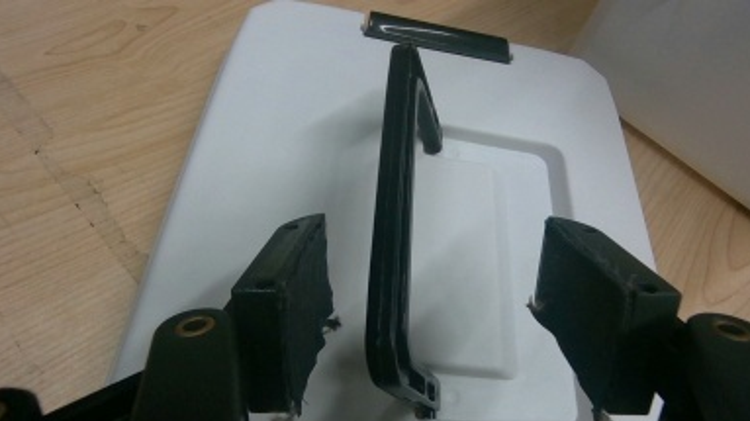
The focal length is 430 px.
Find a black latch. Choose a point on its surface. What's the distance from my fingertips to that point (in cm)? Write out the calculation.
Where the fingertips would meet: pixel (434, 259), depth ≈ 11.2 cm
Black latch: pixel (437, 36), depth ≈ 19.1 cm
Forward = object depth - fingertip depth = 19.1 - 11.2 = 7.9 cm
Right of the fingertips ≈ 0.9 cm
Down from the fingertips ≈ -9.6 cm
Distance = √(forward² + right² + down²) = √(7.9² + 0.9² + (-9.6)²) = 12.5 cm
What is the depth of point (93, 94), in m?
0.181
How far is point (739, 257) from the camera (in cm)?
20.4
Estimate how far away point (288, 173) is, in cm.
14.8
